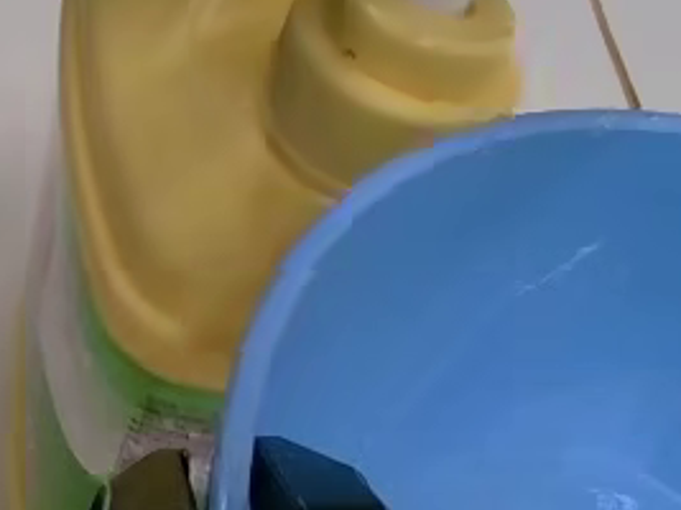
Of the pair the spot at pixel (470, 373) and the spot at pixel (394, 195), the one farther out is the spot at pixel (470, 373).
The spot at pixel (304, 465) appears at a camera distance of 8cm.
The range from the camera to the spot at pixel (266, 348) is 9cm.
The distance between the lens and the spot at pixel (526, 182) is 12cm.
From the lens, the spot at pixel (623, 284) is about 14cm away.
